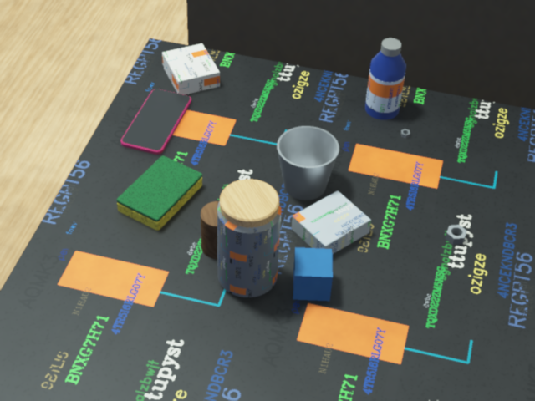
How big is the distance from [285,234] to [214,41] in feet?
2.30

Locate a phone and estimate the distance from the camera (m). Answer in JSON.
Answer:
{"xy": [156, 121], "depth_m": 1.563}

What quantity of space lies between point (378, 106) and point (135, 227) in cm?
44.1

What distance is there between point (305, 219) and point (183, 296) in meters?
0.21

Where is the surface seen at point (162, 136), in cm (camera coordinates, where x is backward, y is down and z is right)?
(-153.9, -9.9, -16.2)

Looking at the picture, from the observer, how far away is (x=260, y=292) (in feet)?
4.34

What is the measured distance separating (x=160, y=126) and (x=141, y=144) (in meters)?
0.05

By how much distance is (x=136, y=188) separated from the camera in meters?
1.44

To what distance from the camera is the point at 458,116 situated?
5.273 ft

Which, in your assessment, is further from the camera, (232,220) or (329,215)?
(329,215)

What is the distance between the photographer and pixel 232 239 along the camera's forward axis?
1249 mm

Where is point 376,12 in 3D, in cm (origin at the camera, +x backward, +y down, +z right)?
(-185.1, -35.0, 20.3)

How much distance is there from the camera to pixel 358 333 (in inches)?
50.93

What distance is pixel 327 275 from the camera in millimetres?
1298

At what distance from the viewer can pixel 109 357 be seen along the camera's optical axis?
1.26 m

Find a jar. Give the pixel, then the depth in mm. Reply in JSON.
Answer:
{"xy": [248, 237], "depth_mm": 1239}

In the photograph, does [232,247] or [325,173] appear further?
[325,173]

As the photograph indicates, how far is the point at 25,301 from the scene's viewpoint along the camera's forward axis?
1314mm
